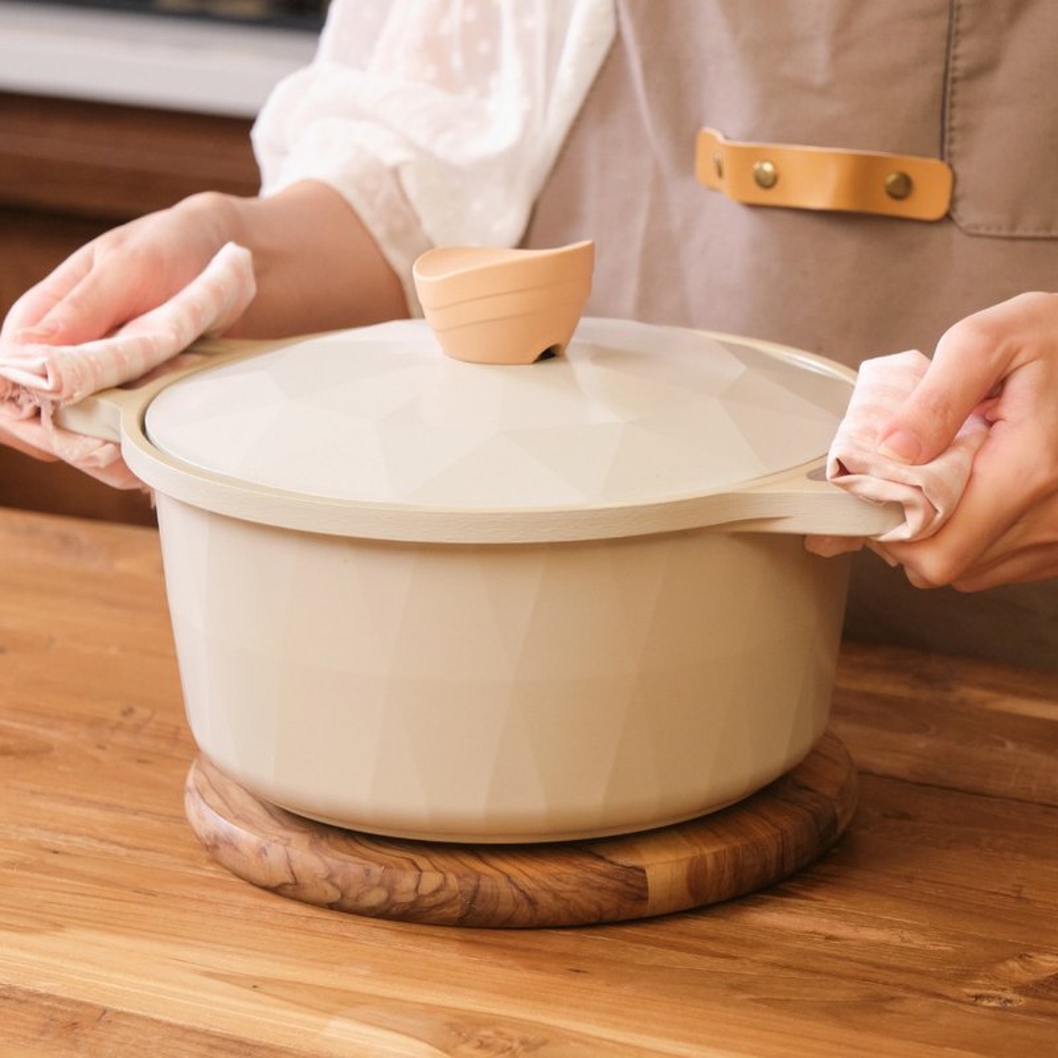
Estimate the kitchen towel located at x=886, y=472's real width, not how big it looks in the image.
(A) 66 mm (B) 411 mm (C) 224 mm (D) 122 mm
(A)
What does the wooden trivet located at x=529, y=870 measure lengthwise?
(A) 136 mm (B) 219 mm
(B)
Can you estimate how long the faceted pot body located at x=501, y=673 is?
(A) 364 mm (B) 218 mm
(B)
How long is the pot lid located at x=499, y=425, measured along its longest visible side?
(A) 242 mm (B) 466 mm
(A)
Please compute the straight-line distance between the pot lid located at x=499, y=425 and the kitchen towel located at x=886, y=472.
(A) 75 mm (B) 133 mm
(B)
